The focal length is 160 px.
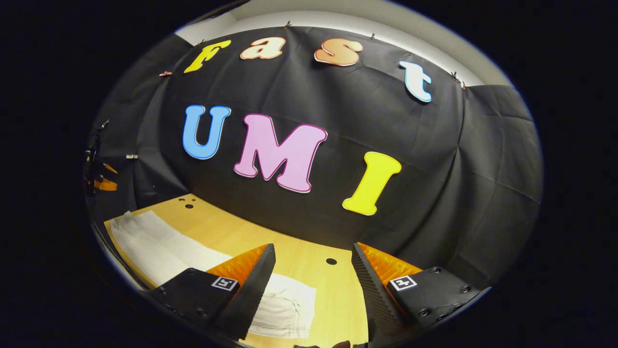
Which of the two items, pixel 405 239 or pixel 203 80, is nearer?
pixel 203 80

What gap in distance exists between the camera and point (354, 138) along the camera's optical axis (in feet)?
1.686

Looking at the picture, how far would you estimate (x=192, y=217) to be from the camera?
0.607 meters

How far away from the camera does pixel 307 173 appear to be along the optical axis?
571 millimetres

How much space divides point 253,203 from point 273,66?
66.1 cm

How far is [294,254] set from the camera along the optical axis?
23.67 inches

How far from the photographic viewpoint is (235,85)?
0.458 m

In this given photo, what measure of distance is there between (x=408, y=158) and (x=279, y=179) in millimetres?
516

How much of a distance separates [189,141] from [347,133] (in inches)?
27.27

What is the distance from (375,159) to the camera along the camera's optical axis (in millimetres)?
527

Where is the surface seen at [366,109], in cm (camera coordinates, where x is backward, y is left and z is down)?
(-47.4, -20.1, -27.3)

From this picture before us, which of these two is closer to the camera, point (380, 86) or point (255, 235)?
point (380, 86)

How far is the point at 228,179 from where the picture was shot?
0.618 meters

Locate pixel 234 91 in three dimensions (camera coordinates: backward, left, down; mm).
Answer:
(-469, 298, -388)

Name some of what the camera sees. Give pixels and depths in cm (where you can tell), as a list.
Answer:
- table [309,270]: 51.3 cm
- trousers [285,304]
- black cloth wall [338,121]: 49.8 cm

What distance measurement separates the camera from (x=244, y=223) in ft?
2.422

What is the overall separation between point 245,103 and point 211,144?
0.240 meters
